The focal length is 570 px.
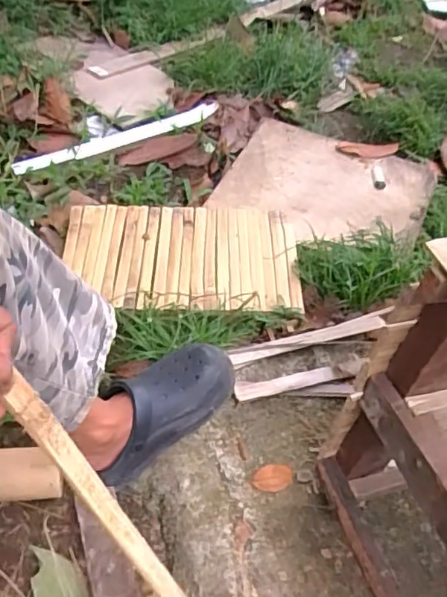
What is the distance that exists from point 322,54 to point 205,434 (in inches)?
55.84

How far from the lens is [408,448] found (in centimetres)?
60.0

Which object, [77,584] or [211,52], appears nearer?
[77,584]

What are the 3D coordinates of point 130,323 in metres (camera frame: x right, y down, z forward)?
(-0.166, 0.042, 0.978)

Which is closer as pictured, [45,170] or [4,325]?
[4,325]

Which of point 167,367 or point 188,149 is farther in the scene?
point 188,149

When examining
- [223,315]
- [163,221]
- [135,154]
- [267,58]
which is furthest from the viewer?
[267,58]

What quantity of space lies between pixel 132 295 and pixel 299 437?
0.38m

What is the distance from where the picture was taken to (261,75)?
1.65 metres

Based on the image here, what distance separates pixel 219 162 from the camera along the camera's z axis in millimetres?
1405

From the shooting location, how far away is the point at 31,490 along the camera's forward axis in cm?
76.0

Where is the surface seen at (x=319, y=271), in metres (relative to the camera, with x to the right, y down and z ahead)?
(0.176, -0.052, 1.098)

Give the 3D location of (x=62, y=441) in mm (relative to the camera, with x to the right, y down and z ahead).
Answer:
(-128, 112, 441)

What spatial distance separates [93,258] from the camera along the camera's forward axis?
1103 mm

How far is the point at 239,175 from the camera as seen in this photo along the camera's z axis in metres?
1.38

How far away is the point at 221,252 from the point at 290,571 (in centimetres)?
59.7

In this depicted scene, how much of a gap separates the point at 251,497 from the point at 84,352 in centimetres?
33.1

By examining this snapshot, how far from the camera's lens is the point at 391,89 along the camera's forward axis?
1766 millimetres

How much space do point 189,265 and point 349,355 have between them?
350 millimetres

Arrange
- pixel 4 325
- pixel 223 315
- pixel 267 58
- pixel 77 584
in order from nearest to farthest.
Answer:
pixel 4 325
pixel 77 584
pixel 223 315
pixel 267 58

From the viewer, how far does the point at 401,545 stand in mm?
809

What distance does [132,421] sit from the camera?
0.78 m

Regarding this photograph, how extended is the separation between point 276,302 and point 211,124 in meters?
0.66
